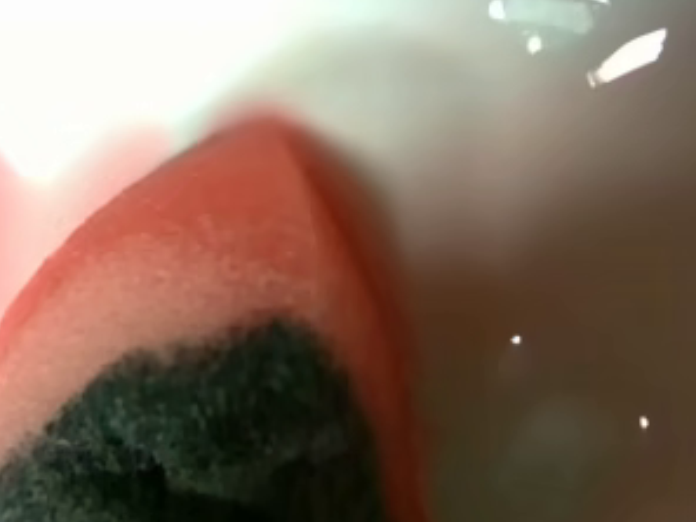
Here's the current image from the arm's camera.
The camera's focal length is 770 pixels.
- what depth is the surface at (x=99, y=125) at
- about 8.6 cm
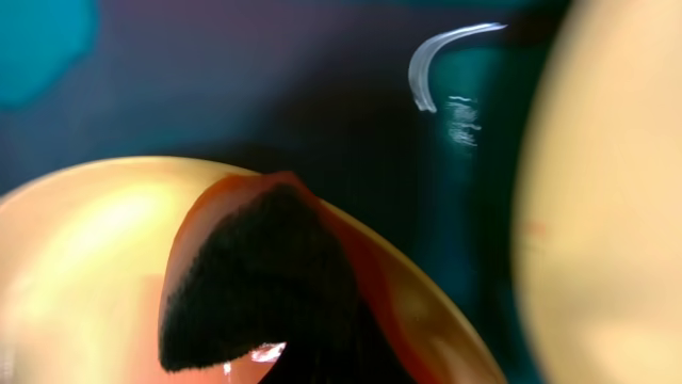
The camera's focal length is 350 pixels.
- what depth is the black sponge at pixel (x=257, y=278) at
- about 7.4 cm
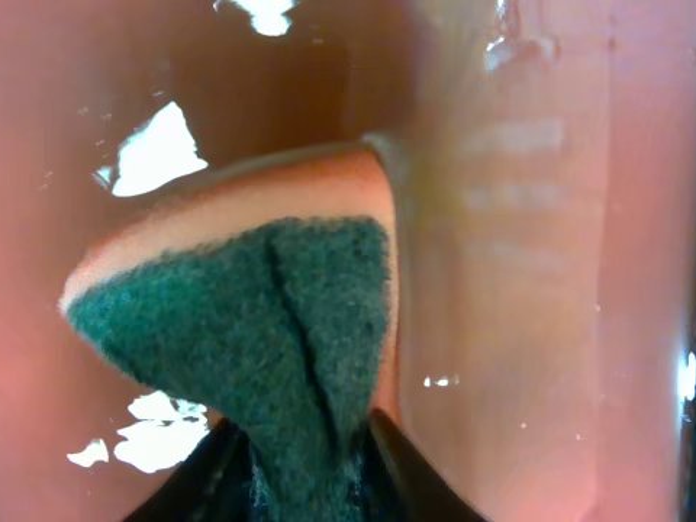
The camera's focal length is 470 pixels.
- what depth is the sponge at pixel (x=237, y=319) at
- about 7.6 cm
